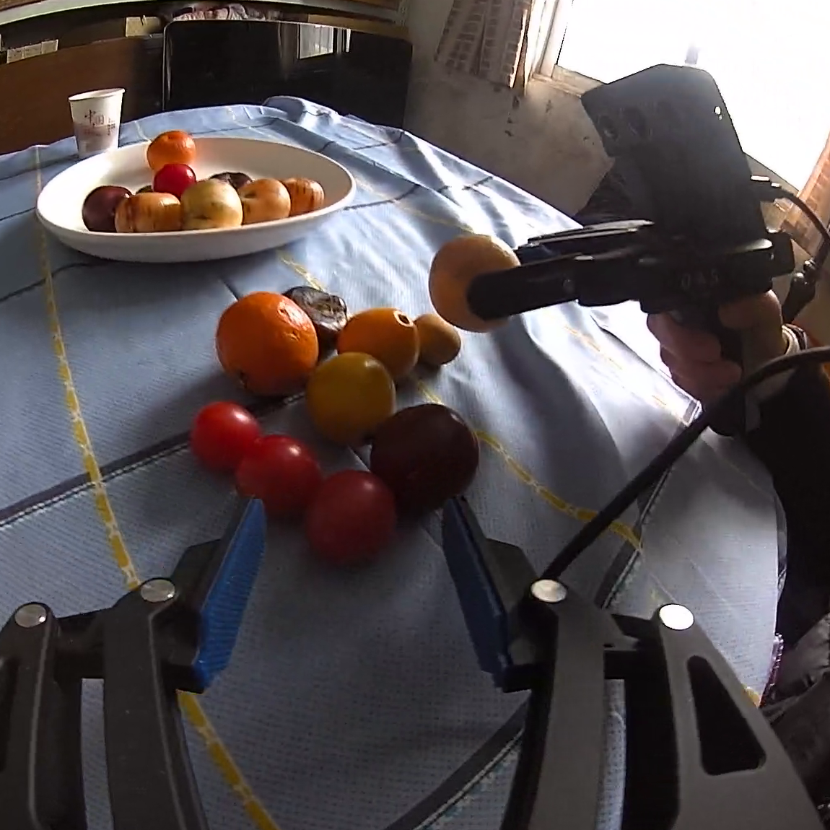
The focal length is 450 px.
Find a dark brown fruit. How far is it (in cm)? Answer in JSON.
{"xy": [426, 454], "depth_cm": 14.8}
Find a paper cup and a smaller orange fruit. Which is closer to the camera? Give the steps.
Paper cup: at (93, 108), depth ≈ 37.4 cm
Smaller orange fruit: at (382, 333), depth ≈ 19.5 cm
Depths: 19.5 < 37.4
Closer to the camera: smaller orange fruit
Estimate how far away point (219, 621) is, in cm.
7.5
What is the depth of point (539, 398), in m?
0.227
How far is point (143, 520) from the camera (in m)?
0.148
